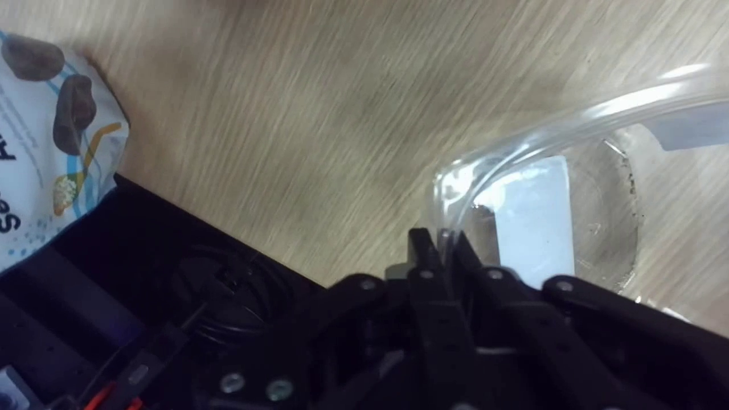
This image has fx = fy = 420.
Operator: Out of point column 355, row 306 and point column 106, row 162, which one is the farther away?
Robot: point column 106, row 162
Operator: Length of the straight line joining point column 469, row 19 and point column 355, row 306? Measure in m. Digits only.
Robot: 0.197
Operator: Depth reading at point column 701, row 273? Measure in m. Digits only.
Robot: 0.273
Operator: What's the camera's distance to point column 275, row 67? Measure in m. Digits only.
Robot: 0.257
